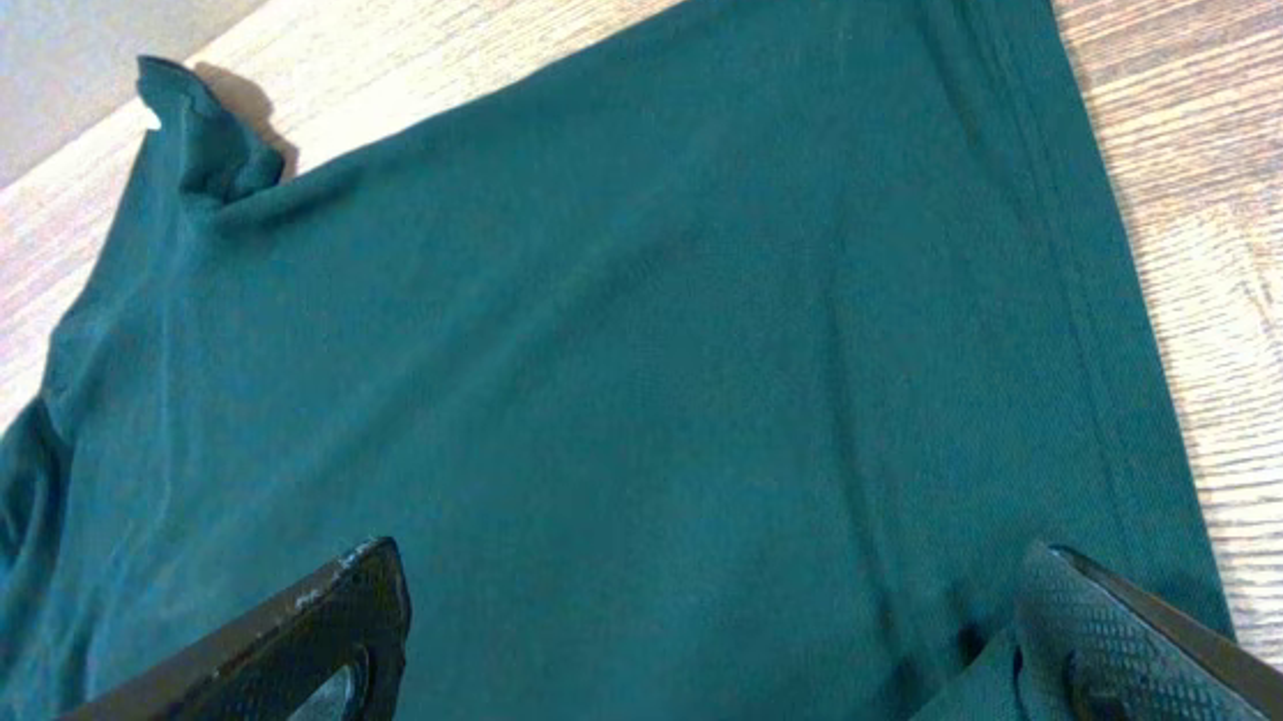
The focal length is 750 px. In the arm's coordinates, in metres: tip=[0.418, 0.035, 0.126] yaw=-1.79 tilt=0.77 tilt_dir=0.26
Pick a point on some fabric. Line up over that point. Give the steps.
Fabric: at (678, 339)
Spot straight below the gripper: (922, 527)
Gap right in the picture: about -0.081 m
Gap up in the picture: about 0.061 m
Picture right, in the arm's axes = (cos(yaw), sin(yaw)) = (cos(-1.79), sin(-1.79)) = (-0.217, -0.976)
Picture up, in the arm's axes = (-sin(yaw), cos(yaw)) = (0.976, -0.217)
Move = gap right * picture right + gap up * picture up = -0.081 * (-0.217, -0.976) + 0.061 * (0.976, -0.217) = (0.077, 0.066) m
Goal = tip + move = (0.418, 0.035) + (0.077, 0.066) = (0.495, 0.101) m
Distance to move = sqrt(0.077^2 + 0.066^2) = 0.101 m
Already lined up (within 0.02 m)? 0.101 >= 0.02, so no
